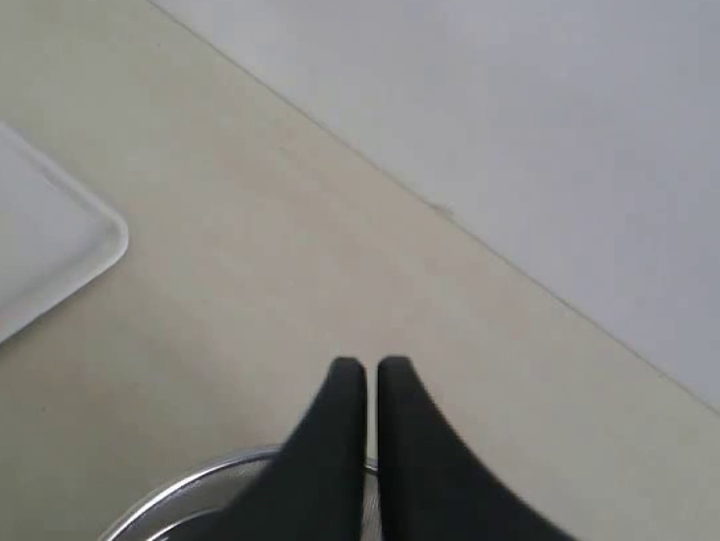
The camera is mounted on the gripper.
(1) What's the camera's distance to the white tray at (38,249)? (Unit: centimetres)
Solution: 40.4
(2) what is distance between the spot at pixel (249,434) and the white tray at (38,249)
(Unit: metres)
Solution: 0.172
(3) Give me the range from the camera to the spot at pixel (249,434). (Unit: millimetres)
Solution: 372
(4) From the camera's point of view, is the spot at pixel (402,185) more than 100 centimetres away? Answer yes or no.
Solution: No
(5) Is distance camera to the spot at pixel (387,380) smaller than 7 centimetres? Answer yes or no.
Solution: No
